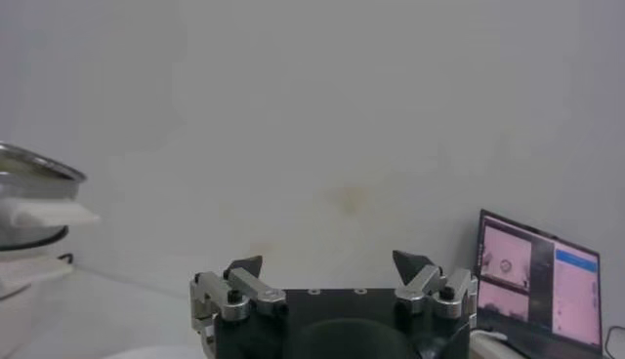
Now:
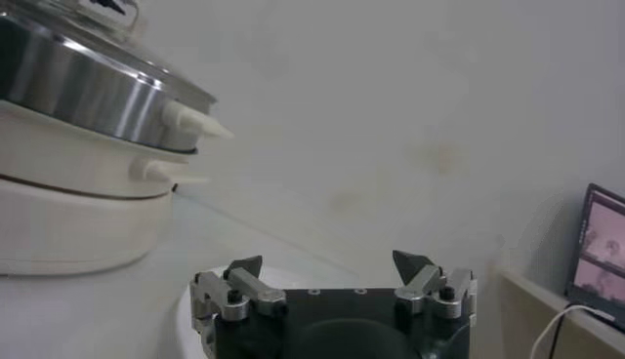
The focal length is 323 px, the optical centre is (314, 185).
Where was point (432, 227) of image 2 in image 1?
[348, 267]
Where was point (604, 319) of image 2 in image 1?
[499, 339]
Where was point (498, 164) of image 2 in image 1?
[402, 199]
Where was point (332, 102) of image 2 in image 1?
[237, 155]
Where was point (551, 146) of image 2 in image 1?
[445, 178]
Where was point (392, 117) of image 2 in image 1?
[297, 165]
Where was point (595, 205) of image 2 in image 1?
[487, 229]
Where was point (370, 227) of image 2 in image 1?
[288, 275]
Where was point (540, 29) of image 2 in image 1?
[421, 76]
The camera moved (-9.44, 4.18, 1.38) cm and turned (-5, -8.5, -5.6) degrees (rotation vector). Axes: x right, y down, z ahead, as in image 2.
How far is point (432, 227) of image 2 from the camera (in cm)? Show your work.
Match in image 1: (348, 267)
Lens distortion: small
With the camera's turn undone = (348, 267) rotated by (5, 8.5, 5.6) degrees = (389, 245)
Shift in x = 389 − 432 = -43 px
Pixels from centre = 389 − 314 = 75 px
Depth = (focal length × move right − pixels from centre × move ahead) / shift = (323 × (-9.44) − 75 × 1.38) / (-43) = (-3049.12 − 103.5) / (-43) = -3152.62 / (-43) = 73.3 cm
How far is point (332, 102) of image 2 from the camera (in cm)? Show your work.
Match in image 1: (237, 155)
Lens distortion: small
With the camera's turn undone = (237, 155) rotated by (5, 8.5, 5.6) degrees = (290, 122)
Shift in x = 290 − 332 = -42 px
Pixels from centre = 290 − 314 = -24 px
Depth = (focal length × move right − pixels from centre × move ahead) / shift = (323 × (-9.44) − (-24) × 1.38) / (-42) = (-3049.12 − (-33.12)) / (-42) = -3016 / (-42) = 71.8 cm
